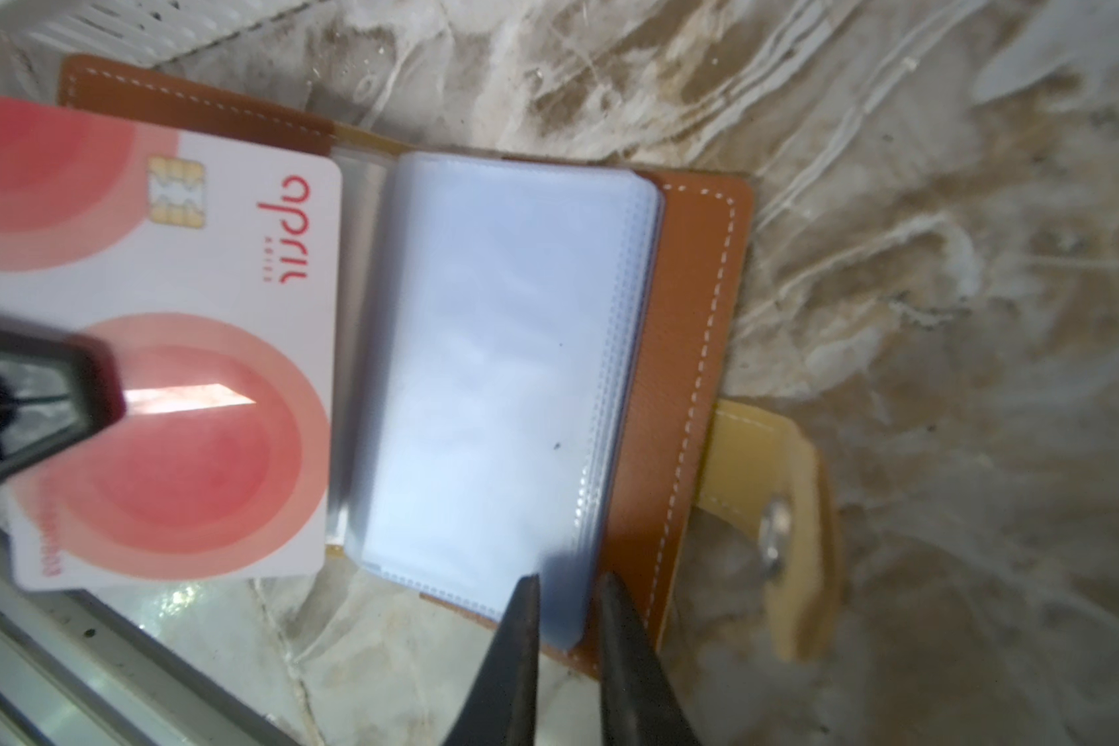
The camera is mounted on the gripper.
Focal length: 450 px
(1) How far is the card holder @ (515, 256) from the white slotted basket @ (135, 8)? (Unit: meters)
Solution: 0.125
